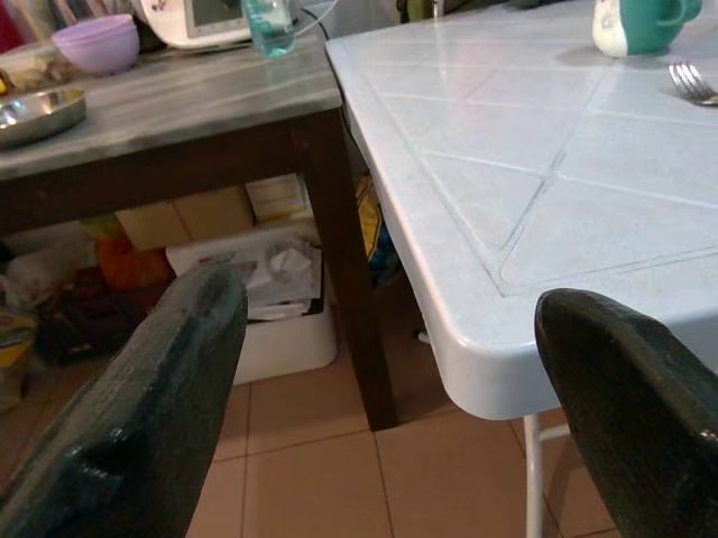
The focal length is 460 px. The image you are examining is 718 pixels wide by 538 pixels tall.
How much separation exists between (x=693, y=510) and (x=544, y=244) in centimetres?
18.3

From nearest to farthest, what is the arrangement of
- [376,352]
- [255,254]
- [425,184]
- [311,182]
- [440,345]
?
[440,345], [425,184], [311,182], [376,352], [255,254]

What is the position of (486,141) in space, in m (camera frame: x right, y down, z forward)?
(0.088, -0.095, 0.341)

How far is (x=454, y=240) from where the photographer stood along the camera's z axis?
24.6 cm

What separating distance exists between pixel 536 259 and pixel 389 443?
31.00 inches

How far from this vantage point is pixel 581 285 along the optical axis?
20.5 cm

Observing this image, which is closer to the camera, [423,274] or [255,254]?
[423,274]

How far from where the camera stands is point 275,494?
34.99 inches

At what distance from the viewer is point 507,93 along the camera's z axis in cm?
41.7

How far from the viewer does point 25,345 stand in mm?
1086

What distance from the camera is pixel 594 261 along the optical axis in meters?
0.216

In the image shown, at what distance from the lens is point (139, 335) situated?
0.234 feet

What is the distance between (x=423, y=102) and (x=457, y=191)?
0.601ft

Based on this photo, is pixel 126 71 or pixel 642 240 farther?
pixel 126 71

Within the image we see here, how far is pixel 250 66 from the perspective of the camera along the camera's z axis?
69.8 centimetres

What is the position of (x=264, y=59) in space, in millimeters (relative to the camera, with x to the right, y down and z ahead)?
(-163, -329, 717)

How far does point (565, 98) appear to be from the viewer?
38.7cm

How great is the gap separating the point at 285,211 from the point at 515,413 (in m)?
0.962

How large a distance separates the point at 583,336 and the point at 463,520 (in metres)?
0.854

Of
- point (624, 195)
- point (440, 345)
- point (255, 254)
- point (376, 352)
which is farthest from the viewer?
point (255, 254)

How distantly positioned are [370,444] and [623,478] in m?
0.919

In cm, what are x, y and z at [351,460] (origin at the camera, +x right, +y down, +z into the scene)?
(-3.2, 38.2, 91.3)
